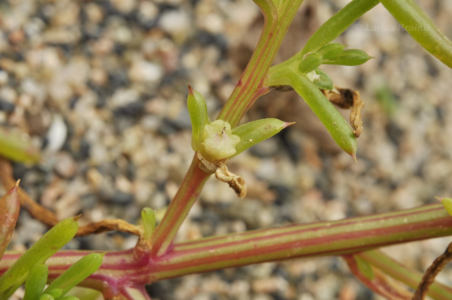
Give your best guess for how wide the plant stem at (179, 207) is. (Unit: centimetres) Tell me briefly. 0.3 centimeters or so.
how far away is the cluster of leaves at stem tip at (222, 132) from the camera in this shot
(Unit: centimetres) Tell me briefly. About 7.9 centimeters.
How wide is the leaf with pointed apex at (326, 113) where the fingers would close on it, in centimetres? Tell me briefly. Roughly 0.2 centimeters.
